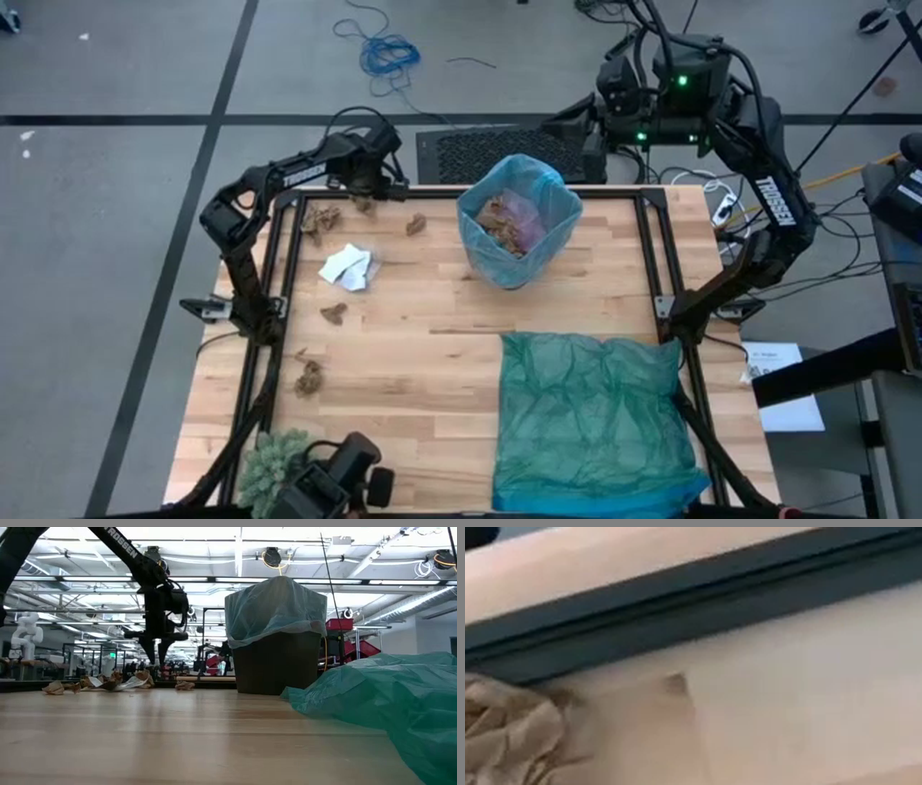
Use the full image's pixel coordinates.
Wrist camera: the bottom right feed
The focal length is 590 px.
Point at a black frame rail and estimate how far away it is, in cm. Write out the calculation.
Pixel: (627, 596)
Opposite edges: (599, 588), (618, 659)
Span in pixels = sqrt((618 - 599)^2 + (659 - 588)^2) = 73 px
Physical span ≈ 2.0 cm
Distance = focal length * physical span / span in pixels = 590 * 2.0 / 73 = 16.2 cm
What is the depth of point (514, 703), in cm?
15.5
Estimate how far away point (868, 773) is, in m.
0.176
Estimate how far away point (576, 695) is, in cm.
17.6
